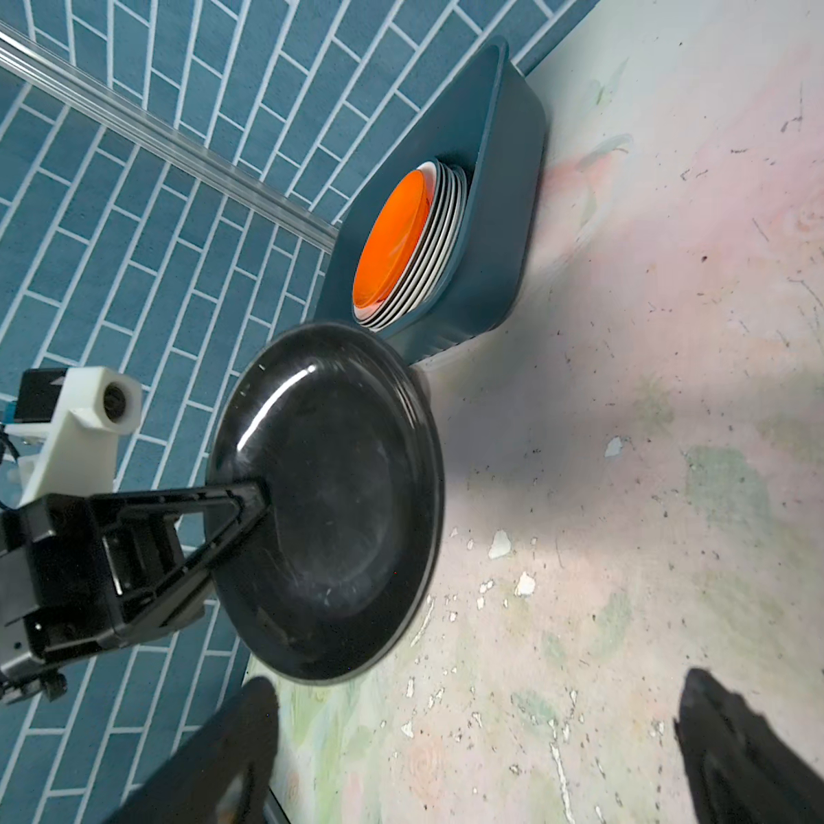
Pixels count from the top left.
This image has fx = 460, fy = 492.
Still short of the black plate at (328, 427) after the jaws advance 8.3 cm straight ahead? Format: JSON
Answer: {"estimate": true}
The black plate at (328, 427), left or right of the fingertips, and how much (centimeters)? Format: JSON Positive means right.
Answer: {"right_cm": -6.4}
